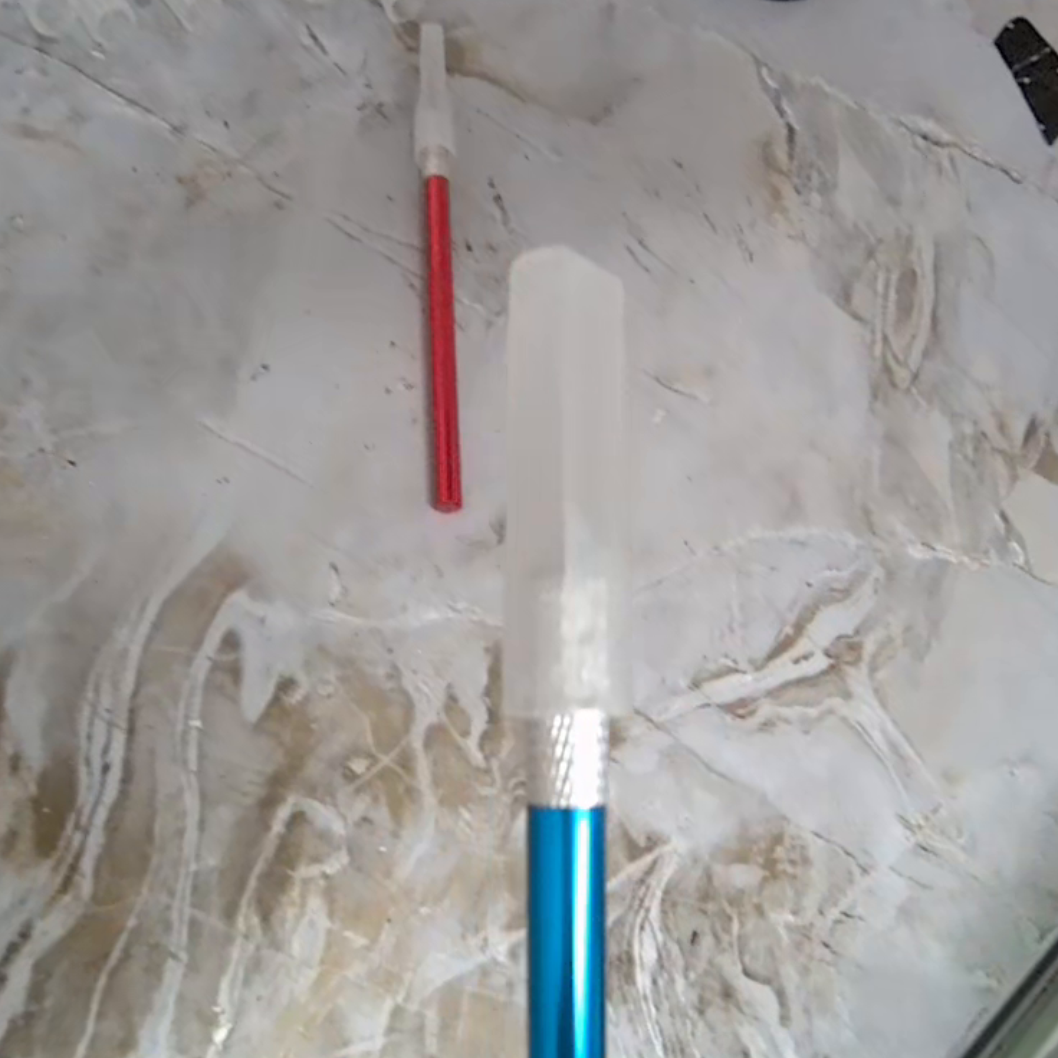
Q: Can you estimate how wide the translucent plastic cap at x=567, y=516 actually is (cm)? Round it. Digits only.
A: 1
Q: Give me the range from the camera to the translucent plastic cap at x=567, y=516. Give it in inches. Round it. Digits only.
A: 4
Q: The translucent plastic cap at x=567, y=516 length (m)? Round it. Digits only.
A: 0.04
